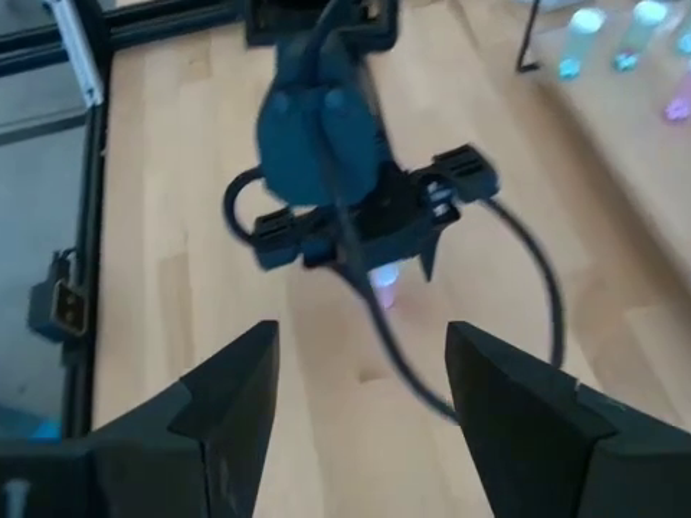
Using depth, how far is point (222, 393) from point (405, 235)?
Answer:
about 21.8 cm
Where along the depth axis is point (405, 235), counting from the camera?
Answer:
about 27.6 cm
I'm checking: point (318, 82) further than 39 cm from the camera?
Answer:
no
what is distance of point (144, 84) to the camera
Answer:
about 61.8 cm
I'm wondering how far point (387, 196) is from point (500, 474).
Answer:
about 20.6 cm
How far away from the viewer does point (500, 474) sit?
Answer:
about 8.8 cm
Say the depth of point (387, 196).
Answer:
about 27.9 cm
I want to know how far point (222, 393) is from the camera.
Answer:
about 6.7 cm
